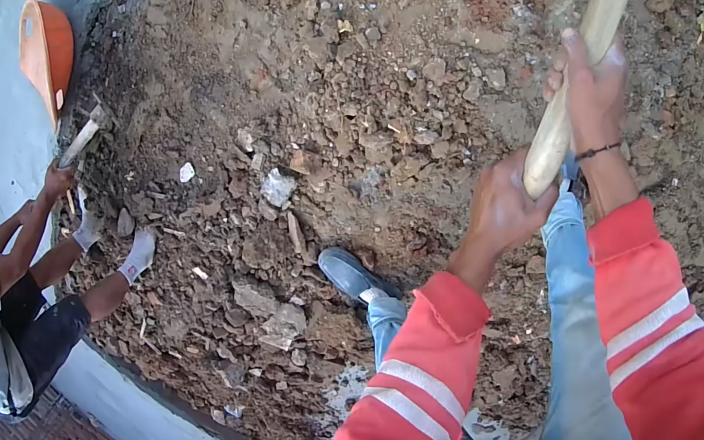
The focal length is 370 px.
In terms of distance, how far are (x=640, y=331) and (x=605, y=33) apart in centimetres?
28.1

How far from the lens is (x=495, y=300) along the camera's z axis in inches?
41.95

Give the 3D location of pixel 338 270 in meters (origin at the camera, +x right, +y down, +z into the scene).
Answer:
(-0.039, 0.144, 1.060)

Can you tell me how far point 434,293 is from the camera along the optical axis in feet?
1.139

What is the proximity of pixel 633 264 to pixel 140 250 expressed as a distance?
138.1 centimetres

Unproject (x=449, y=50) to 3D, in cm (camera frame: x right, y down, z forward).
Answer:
(21.4, -38.7, 76.0)

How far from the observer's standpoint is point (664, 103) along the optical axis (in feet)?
2.258

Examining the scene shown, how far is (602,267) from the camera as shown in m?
0.286

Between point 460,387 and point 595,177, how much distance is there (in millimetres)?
236

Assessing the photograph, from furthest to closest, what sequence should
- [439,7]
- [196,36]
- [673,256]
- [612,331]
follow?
1. [196,36]
2. [439,7]
3. [612,331]
4. [673,256]

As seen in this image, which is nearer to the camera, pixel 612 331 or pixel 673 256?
pixel 673 256

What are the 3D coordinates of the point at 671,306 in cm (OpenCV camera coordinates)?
(27.2, 8.5, 22.7)

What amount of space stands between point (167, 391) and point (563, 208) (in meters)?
2.336

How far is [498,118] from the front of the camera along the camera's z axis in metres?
0.818

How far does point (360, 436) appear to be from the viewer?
266mm

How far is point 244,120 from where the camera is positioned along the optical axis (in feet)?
3.145

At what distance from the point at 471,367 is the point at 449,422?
62 mm

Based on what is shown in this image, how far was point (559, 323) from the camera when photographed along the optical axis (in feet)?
1.796

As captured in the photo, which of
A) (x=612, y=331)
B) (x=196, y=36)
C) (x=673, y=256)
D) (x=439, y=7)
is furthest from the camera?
(x=196, y=36)

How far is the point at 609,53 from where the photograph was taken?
262 millimetres

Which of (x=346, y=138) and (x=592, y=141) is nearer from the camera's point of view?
(x=592, y=141)

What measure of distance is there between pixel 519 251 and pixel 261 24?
3.095ft
